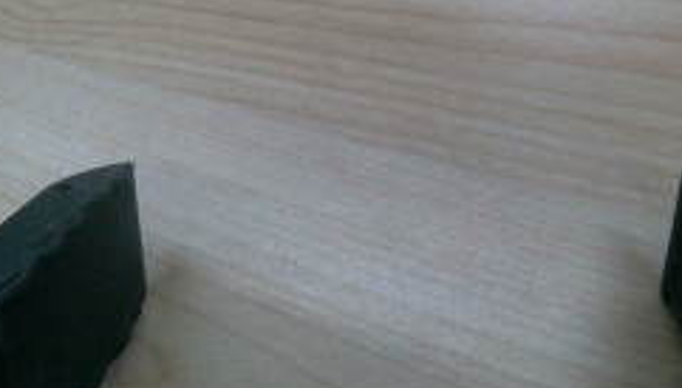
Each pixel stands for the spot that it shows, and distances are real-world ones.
Operator: Now find how far the spot at pixel (80, 24) is from the spot at pixel (182, 361). Say it as you would aloud.
Robot: Seven centimetres
Operator: In terms of depth, which comes first from the camera: the spot at pixel (182, 361) or the spot at pixel (80, 24)?
Robot: The spot at pixel (182, 361)
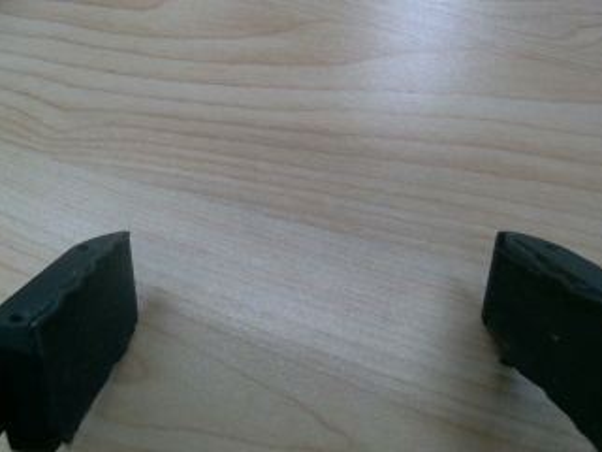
Operator: Now find how far the spot at pixel (12, 155) is from the spot at pixel (279, 434). Say it as you would aloud.
Robot: Eleven centimetres
Operator: In terms of depth, which comes first from the camera: the spot at pixel (130, 142) or the spot at pixel (499, 264)?
Robot: The spot at pixel (499, 264)
